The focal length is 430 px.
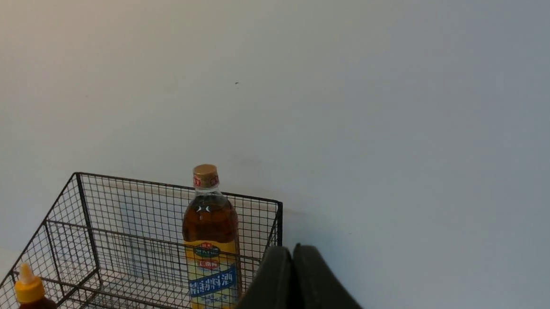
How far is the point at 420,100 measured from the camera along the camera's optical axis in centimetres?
57.4

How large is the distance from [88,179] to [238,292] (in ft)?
1.208

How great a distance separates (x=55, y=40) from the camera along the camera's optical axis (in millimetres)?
694

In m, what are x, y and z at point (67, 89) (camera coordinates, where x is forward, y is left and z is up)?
(0.723, 0.344, 0.108)

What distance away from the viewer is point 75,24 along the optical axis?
2.204 feet

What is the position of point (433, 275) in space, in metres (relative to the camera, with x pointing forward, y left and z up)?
(0.669, -0.249, -0.191)

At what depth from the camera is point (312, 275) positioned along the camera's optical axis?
9.5 centimetres

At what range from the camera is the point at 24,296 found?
1.722ft

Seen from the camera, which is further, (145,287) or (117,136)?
(145,287)

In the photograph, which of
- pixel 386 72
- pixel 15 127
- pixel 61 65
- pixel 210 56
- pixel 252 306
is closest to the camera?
pixel 252 306

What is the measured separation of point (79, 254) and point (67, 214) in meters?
0.092

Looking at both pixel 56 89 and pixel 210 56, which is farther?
pixel 56 89

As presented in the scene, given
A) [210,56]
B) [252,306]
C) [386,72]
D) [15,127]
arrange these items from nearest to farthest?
[252,306] < [386,72] < [210,56] < [15,127]

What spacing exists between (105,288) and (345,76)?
60.3cm

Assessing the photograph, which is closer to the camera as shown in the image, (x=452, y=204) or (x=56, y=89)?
(x=452, y=204)

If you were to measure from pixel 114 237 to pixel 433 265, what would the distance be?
57.6 centimetres

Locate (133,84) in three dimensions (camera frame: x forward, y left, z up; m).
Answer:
(0.685, 0.224, 0.111)

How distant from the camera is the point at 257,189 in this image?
69.8 centimetres

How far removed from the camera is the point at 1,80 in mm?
757

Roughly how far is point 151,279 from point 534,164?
0.679 meters

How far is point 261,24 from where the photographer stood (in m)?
0.594

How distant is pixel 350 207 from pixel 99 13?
0.479 metres

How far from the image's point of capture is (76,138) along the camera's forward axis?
760mm
